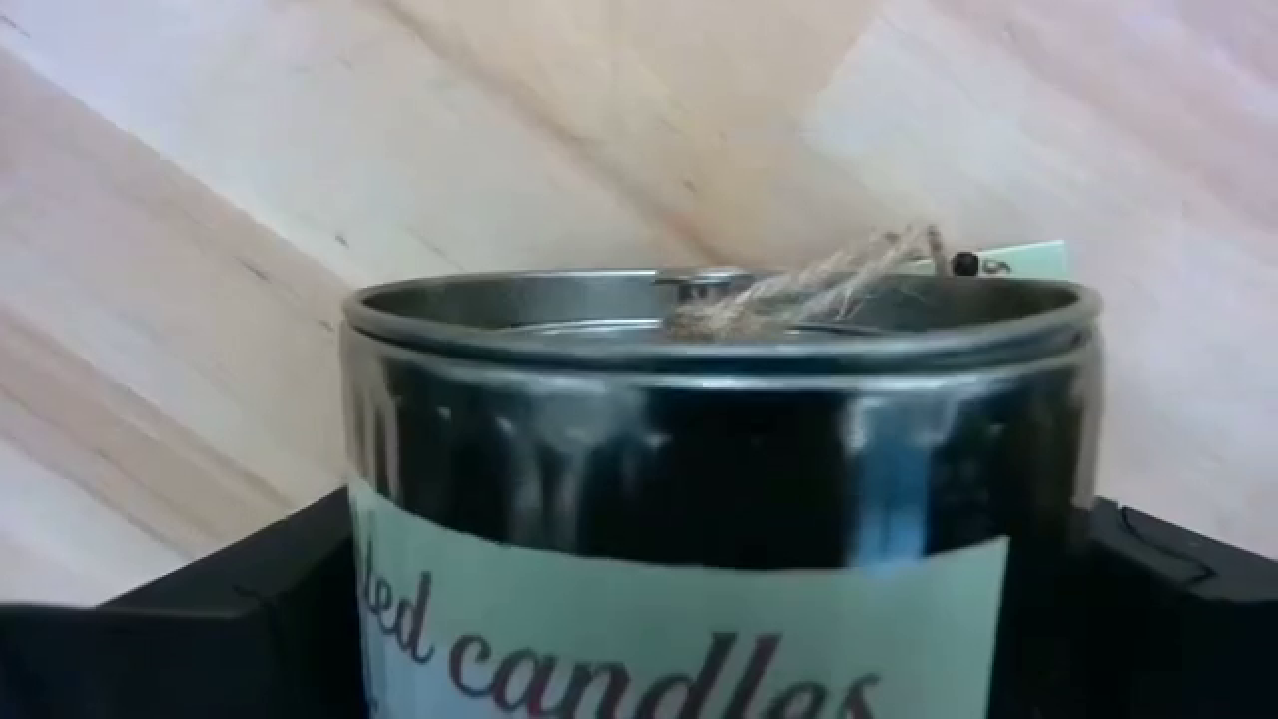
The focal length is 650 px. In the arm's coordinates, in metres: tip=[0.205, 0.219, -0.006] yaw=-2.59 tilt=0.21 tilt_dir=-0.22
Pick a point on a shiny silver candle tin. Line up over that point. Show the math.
Shiny silver candle tin: at (721, 498)
Going straight down, the gripper lands at: (699, 472)
Gap right in the picture ≈ 0.005 m
Gap up in the picture ≈ 0.021 m, ignoring height (the point only appears below the landing spot because of the viewpoint)
Picture right, in the arm's axes = (cos(yaw), sin(yaw)) = (cos(-2.59), sin(-2.59)) = (-0.852, -0.524)
Picture up, in the arm's axes = (-sin(yaw), cos(yaw)) = (0.524, -0.852)
Move = gap right × picture right + gap up × picture up = 0.005 × (-0.852, -0.524) + 0.021 × (0.524, -0.852) = (0.007, -0.021) m
Target = tip + move = (0.205, 0.219) + (0.007, -0.021) = (0.212, 0.198) m
Distance to move = √(0.007² + (-0.021)²) = 0.022 m
Lined up before moving (within 0.02 m)? 0.022 ≥ 0.02, so no
